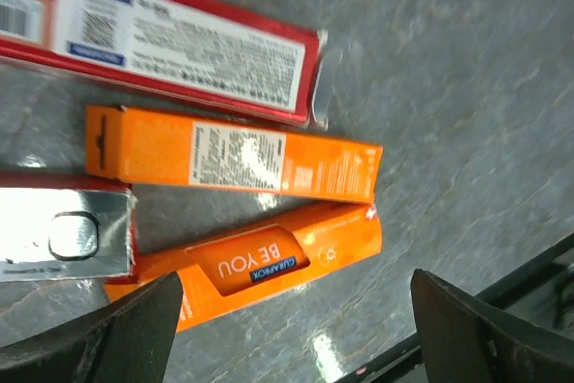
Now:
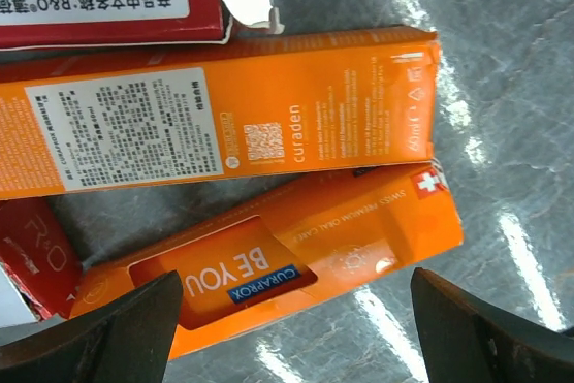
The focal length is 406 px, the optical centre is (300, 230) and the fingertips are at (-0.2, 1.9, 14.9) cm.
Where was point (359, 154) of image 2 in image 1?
[343, 193]
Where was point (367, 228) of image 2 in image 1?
[339, 236]
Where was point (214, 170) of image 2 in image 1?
[275, 188]
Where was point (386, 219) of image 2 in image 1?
[349, 232]
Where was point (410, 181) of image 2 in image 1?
[362, 211]
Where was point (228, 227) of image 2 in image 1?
[258, 230]
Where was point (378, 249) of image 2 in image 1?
[343, 249]
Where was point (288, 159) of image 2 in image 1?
[312, 189]
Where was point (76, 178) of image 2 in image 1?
[198, 177]
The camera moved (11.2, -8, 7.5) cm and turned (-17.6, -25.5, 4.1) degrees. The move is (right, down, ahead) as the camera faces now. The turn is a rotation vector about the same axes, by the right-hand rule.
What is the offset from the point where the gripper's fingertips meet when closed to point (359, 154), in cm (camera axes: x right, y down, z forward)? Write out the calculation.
Same point in image 1: (343, 193)
Lens distortion: small
Corrected for the turn = (343, 193) rotated by (17.6, 25.5, -4.1) degrees = (556, 26)
Parallax in x = 556 - 359 = 197 px
Pixels from centre = 556 - 300 = 256 px
Depth = (focal length * move right - pixels from centre * move ahead) / parallax = (406 * 11.2 - 256 * 7.5) / 197 = (4547.2 - 1920) / 197 = 2627.2 / 197 = 13.3 cm
Right of the camera = (x - centre x) * depth / focal length = (359 - 300) * 13.3 / 406 = 1.9 cm
Down from the camera = (y - centre y) * depth / focal length = (154 - 230) * 13.3 / 406 = -2.5 cm
From the fingertips = (right, down, depth) - fingertips = (1.9, -2.5, 13.3) - (-0.2, 1.9, 14.9) = (2.1, -4.4, -1.6) cm
Would closing now pinch that exact spot? no
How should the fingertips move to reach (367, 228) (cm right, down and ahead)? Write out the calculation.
Same point in image 1: (339, 236)
Lens distortion: small
Corrected for the turn = (339, 236) rotated by (17.6, 25.5, -4.1) degrees = (548, 85)
Parallax in x = 548 - 367 = 181 px
Pixels from centre = 548 - 300 = 248 px
Depth = (focal length * move right - pixels from centre * move ahead) / parallax = (406 * 11.2 - 248 * 7.5) / 181 = (4547.2 - 1860) / 181 = 2687.2 / 181 = 14.8 cm
Right of the camera = (x - centre x) * depth / focal length = (367 - 300) * 14.8 / 406 = 2.4 cm
Down from the camera = (y - centre y) * depth / focal length = (228 - 230) * 14.8 / 406 = -0.1 cm
From the fingertips = (right, down, depth) - fingertips = (2.4, -0.1, 14.8) - (-0.2, 1.9, 14.9) = (2.6, -2.0, -0.1) cm
Would closing now pinch that exact spot? maybe
